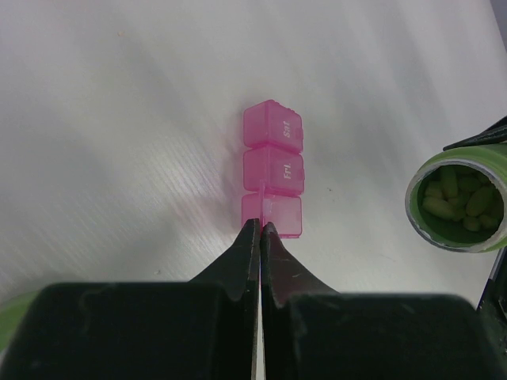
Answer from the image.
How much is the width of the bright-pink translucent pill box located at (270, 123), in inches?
roughly 1.1 in
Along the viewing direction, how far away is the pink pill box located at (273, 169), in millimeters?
About 190 mm from the camera.
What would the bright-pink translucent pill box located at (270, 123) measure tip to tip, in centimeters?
I make the bright-pink translucent pill box located at (270, 123) about 4.0 cm.
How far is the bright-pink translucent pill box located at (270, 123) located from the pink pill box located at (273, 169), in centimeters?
Somewhere around 2.9 cm.
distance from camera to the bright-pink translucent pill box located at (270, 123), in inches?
The depth is 7.5 in.
